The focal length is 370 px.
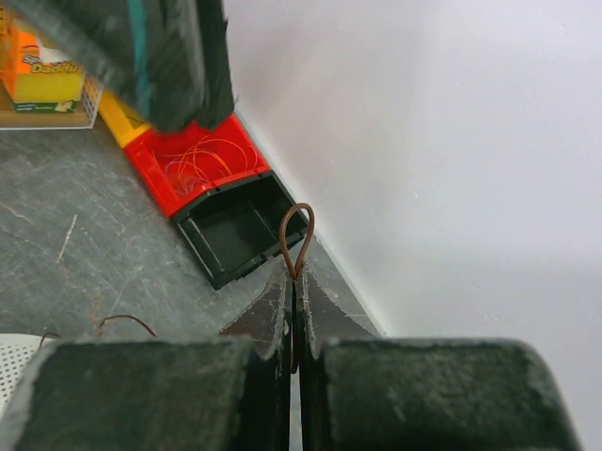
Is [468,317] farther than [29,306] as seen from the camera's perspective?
Yes

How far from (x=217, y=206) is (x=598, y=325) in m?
0.561

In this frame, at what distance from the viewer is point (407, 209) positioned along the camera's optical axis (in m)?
0.620

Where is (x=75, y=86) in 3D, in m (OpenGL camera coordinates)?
(-0.291, 0.181, -0.473)

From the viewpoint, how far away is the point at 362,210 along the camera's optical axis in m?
0.674

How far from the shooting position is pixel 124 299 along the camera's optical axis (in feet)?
1.445

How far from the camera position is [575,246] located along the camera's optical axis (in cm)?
48.9

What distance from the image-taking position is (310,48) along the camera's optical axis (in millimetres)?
650

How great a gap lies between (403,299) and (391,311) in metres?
0.039

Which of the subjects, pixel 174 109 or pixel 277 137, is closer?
pixel 174 109

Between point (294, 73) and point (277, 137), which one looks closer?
point (294, 73)

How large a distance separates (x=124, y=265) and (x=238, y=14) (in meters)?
0.549

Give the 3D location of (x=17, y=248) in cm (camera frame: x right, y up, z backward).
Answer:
(-31.1, -2.5, -40.0)

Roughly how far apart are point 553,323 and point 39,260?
0.679 meters

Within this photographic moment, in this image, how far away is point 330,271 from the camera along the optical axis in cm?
68.3

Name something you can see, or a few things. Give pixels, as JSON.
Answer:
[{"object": "thin dark cable", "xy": [297, 235]}]

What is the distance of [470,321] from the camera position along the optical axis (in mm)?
603

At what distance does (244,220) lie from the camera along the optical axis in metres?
0.616
